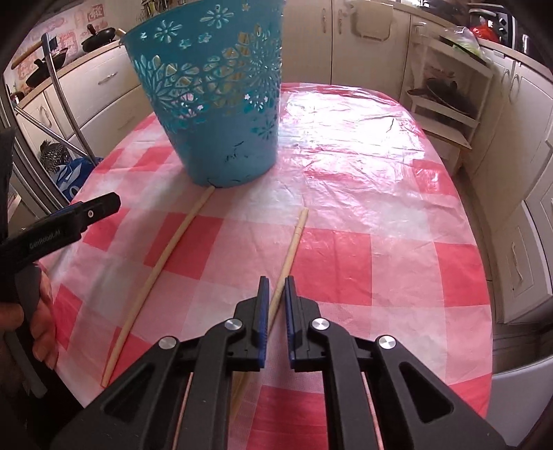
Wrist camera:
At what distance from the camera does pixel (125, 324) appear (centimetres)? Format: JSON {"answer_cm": 11.5}
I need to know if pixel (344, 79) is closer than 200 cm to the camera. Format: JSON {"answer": true}
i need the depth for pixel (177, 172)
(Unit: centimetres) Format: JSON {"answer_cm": 21.0}
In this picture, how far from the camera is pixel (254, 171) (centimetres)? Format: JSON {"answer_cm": 18.7}
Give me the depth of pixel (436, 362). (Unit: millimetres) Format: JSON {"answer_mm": 86}
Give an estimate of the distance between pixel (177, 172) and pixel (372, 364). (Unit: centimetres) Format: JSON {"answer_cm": 23.7}
